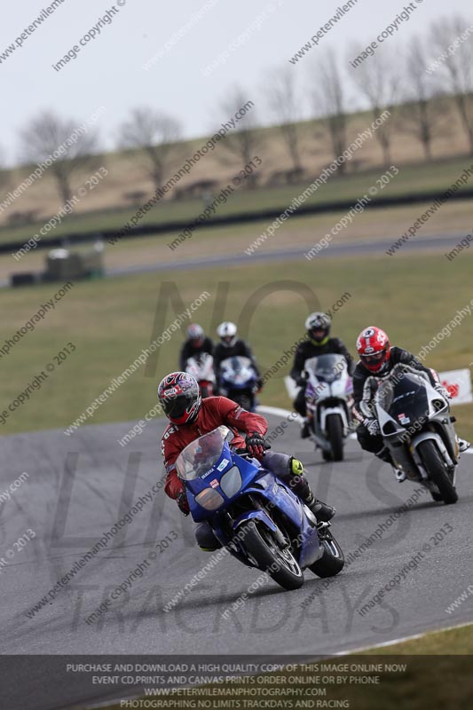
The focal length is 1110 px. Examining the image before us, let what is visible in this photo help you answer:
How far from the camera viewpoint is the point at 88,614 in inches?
324

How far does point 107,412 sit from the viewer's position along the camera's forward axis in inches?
1029

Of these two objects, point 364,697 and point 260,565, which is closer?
point 364,697

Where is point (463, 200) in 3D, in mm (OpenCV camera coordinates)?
(10686, -7284, 52375)

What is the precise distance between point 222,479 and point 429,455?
2906 millimetres

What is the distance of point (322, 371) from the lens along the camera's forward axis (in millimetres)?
14172

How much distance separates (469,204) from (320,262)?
11.0 m

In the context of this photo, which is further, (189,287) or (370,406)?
(189,287)

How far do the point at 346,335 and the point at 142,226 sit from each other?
3473 cm

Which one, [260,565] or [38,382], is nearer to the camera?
[260,565]

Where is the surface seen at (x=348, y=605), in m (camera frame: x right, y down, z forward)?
(0.71, 1.60, 7.11)

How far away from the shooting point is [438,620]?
646 centimetres

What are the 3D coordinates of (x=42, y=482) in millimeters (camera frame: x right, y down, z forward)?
(-2784, 1825, 15953)

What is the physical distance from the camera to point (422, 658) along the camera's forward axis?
5.75 meters

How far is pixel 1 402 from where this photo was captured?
28312 mm

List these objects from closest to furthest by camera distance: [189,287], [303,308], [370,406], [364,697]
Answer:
1. [364,697]
2. [370,406]
3. [303,308]
4. [189,287]

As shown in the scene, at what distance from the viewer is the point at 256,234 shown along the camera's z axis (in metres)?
56.9

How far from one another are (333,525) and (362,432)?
2.97ft

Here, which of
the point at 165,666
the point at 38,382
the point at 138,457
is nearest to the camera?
the point at 165,666

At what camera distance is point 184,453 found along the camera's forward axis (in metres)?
7.69

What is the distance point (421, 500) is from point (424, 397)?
4.11ft

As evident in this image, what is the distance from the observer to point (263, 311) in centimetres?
3603

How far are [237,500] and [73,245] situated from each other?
57713 mm
